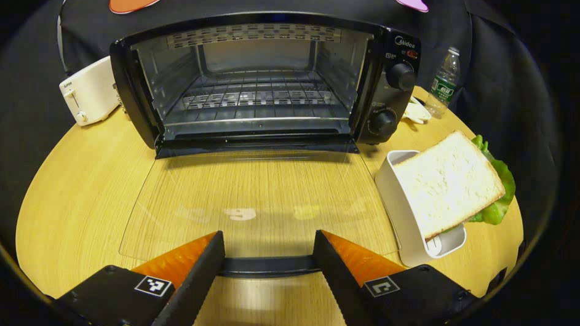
Looking at the white holder at column 404, row 218 and the black electric oven at column 263, row 83, what sits nearer the lens is the white holder.
Looking at the point at column 340, row 75 and the point at column 306, row 18, what sits nearer the lens is the point at column 306, row 18.
Looking at the point at column 328, row 275 and the point at column 304, row 99, what sits nearer the lens is the point at column 328, row 275.
Looking at the point at column 178, row 114 and the point at column 377, row 103, what sits nearer the lens is the point at column 377, row 103.
Straight-line distance, the black electric oven at column 263, row 83 to the point at column 178, row 114: 16.5 cm.
